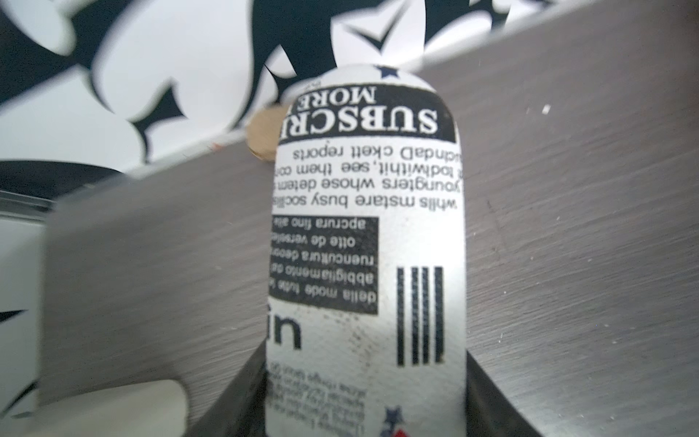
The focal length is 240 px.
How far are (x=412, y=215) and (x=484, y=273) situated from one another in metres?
0.242

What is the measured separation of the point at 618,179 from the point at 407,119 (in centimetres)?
33.3

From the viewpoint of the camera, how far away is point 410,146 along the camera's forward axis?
2.48 inches

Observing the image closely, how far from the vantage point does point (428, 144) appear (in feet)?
0.211

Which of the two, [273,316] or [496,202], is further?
[496,202]

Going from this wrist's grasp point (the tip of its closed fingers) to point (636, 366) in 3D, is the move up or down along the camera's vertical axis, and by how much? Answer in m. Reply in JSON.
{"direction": "down", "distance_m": 0.085}

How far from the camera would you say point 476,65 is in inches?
12.58

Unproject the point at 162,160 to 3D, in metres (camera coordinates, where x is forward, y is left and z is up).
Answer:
(0.364, 0.289, 0.070)

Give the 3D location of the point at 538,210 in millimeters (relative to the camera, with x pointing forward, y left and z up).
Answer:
(266, -199, -1)

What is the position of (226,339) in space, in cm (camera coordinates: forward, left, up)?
(28.6, 15.2, -14.2)

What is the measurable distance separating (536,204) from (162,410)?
1.551ft

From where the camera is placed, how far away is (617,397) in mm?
221

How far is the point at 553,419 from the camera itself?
0.225 meters

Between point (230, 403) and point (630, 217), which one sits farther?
point (630, 217)

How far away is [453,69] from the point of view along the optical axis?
324 mm

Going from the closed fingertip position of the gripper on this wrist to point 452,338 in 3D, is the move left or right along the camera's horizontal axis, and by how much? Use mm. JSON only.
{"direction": "right", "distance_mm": 23}

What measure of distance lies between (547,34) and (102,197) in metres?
0.657

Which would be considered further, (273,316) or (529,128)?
(529,128)

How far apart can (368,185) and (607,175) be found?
13.33 inches

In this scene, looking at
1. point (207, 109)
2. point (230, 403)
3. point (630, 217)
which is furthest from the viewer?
point (207, 109)

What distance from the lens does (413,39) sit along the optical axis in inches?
12.98

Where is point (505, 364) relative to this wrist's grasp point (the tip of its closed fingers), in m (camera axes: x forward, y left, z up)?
(0.144, -0.146, -0.091)

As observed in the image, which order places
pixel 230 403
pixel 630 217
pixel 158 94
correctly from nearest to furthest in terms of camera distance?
pixel 230 403 < pixel 630 217 < pixel 158 94

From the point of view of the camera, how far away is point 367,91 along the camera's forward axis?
66 mm

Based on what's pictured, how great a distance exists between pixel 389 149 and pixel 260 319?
0.287m

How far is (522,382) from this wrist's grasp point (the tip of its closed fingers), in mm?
236

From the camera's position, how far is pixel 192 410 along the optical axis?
0.273 meters
